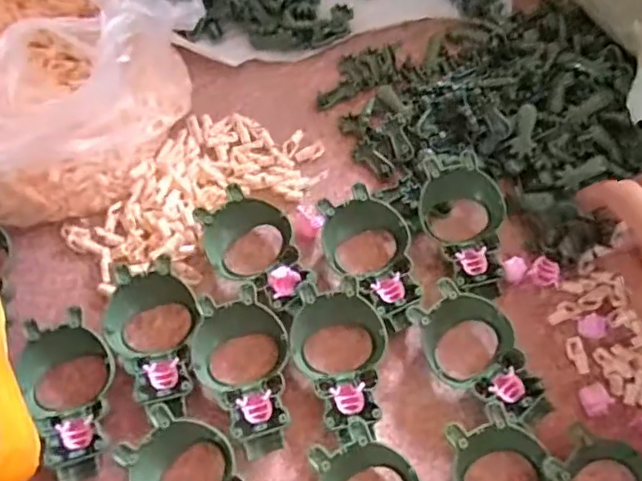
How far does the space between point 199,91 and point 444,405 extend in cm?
31.0

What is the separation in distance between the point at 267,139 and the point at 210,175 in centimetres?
5.4

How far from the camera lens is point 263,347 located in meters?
0.369

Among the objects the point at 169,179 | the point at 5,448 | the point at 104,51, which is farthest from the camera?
the point at 169,179

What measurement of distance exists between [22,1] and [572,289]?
492 millimetres

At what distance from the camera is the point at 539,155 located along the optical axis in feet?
1.312

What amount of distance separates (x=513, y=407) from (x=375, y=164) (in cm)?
19.7

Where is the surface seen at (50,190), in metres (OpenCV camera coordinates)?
(-0.189, -0.035, 0.376)

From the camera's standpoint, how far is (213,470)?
34.0 centimetres

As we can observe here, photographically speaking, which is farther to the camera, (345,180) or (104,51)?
(345,180)

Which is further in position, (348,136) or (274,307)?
(348,136)

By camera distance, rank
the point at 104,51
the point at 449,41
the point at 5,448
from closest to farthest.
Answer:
the point at 5,448 → the point at 104,51 → the point at 449,41

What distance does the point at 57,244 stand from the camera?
0.397 m

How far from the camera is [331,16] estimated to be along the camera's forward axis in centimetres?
46.7

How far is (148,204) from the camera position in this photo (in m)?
0.395

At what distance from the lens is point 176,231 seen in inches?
15.24

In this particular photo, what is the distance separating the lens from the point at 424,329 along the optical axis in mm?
344

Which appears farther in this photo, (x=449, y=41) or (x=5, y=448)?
(x=449, y=41)

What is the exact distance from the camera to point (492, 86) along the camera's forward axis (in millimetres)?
420

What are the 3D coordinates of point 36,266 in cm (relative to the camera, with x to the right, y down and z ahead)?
(-20.7, 1.9, 39.0)

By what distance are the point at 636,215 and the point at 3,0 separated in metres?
0.504

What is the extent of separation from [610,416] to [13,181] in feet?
1.396

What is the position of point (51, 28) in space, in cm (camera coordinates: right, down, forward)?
(-19.1, -15.0, 38.0)
